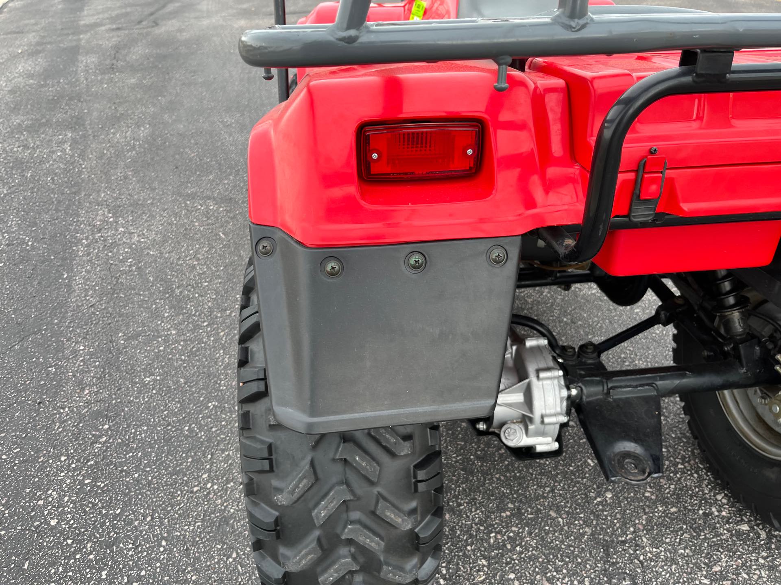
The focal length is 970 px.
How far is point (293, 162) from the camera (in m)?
0.992
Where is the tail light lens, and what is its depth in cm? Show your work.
Position in the image: (419, 150)
Opposite edges: (360, 154), (478, 146)
Apparent span = sqrt((478 - 360)^2 + (154 - 146)^2) = 118 px
True span: about 12.2 cm
Distance = focal length * true span / apparent span = 970 * 12.2 / 118 = 100.3 cm
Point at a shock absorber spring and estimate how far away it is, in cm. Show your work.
Position in the image: (730, 304)
Opposite edges: (722, 270), (739, 337)
Apparent span = sqrt((739 - 722)^2 + (337 - 270)^2) = 69 px
True span: about 9.4 cm
Distance = focal length * true span / apparent span = 970 * 9.4 / 69 = 132.1 cm
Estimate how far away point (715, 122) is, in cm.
102.1
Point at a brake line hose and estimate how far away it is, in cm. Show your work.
Position in the image: (539, 330)
Opposite edges: (513, 313), (566, 352)
Apparent span = sqrt((566 - 513)^2 + (352 - 313)^2) = 66 px
True span: about 9.5 cm
Distance = focal length * true span / apparent span = 970 * 9.5 / 66 = 139.6 cm
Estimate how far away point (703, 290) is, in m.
1.349
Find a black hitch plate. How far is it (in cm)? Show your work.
Position in the image: (624, 433)
Opposite edges: (605, 393), (646, 479)
Apparent span = sqrt((646 - 605)^2 + (479 - 393)^2) = 95 px
True span: about 13.1 cm
Distance = focal length * true span / apparent span = 970 * 13.1 / 95 = 133.8 cm
